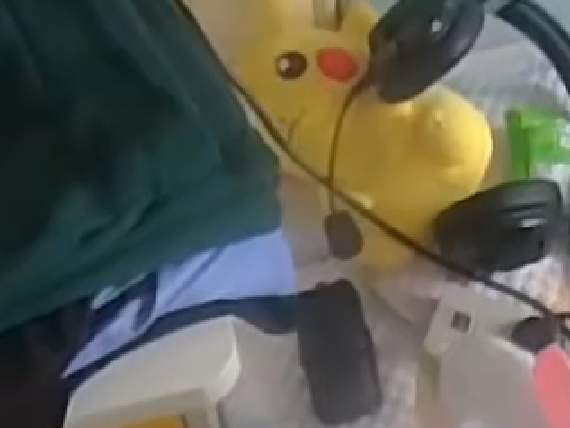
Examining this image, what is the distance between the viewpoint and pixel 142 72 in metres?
0.692

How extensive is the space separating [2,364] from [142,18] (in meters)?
0.241

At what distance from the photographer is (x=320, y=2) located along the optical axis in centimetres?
99.9

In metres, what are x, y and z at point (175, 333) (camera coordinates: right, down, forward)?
(-0.061, 0.067, 0.673)

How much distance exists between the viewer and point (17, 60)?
723mm

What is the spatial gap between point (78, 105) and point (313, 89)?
28.2cm

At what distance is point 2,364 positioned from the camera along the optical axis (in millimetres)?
621

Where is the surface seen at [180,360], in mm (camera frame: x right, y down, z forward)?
(-58, 82, 668)

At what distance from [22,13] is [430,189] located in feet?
1.103

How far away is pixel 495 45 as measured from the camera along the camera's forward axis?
1109 millimetres

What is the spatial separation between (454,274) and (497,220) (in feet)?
0.209

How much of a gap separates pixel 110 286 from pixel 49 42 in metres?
0.161

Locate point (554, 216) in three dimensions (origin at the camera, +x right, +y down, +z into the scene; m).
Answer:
(0.209, 0.002, 0.916)

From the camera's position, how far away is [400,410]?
88.0 cm

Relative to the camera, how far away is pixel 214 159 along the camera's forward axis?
69.3 centimetres

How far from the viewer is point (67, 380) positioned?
24.93 inches

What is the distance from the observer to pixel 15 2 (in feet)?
2.401

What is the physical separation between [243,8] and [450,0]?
0.171 meters
